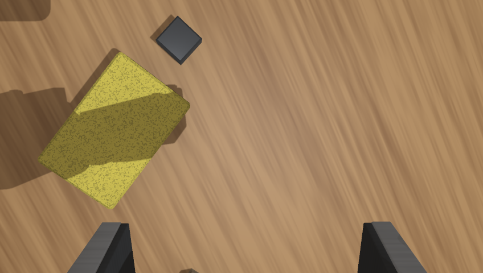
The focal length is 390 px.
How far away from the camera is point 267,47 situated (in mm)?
354

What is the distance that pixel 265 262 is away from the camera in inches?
14.71

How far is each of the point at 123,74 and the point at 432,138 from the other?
0.971 ft

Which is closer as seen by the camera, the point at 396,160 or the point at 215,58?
the point at 215,58

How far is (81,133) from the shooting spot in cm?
30.2

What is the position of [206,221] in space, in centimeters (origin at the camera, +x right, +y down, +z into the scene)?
(-3.3, 8.0, 36.2)

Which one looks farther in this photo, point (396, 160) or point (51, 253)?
point (396, 160)

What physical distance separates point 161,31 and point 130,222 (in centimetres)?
17.3

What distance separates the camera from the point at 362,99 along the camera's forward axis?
14.61 inches

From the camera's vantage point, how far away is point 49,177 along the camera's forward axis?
0.34 metres

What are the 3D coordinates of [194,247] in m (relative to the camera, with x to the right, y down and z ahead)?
(-0.044, 0.104, 0.363)

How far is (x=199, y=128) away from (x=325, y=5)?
0.16 m

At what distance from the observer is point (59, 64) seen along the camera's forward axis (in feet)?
1.09

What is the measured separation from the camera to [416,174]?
1.267 ft

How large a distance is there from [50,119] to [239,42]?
17.8cm

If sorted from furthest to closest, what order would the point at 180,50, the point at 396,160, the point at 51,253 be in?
the point at 396,160, the point at 51,253, the point at 180,50

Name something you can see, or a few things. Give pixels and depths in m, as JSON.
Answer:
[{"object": "cube", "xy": [179, 40], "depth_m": 0.317}, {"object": "sponge", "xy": [114, 131], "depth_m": 0.305}]

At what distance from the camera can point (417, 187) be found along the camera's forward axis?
388mm
